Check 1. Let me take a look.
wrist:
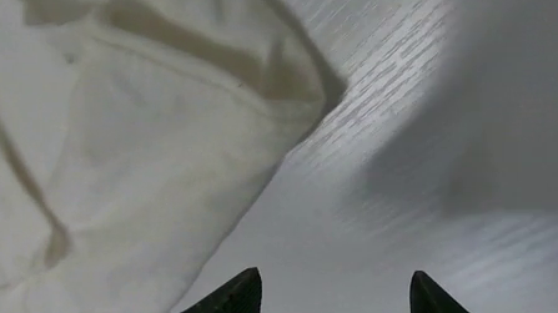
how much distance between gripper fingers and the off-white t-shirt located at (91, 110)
13.3 cm
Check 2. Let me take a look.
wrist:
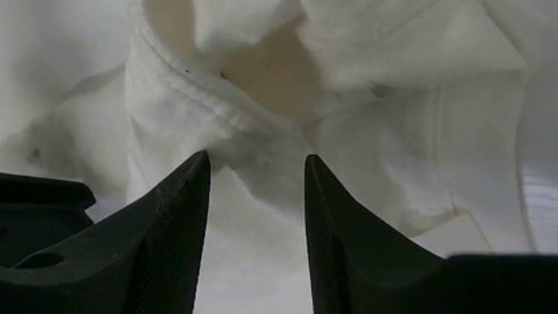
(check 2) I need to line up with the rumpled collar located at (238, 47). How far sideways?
0.4 cm left
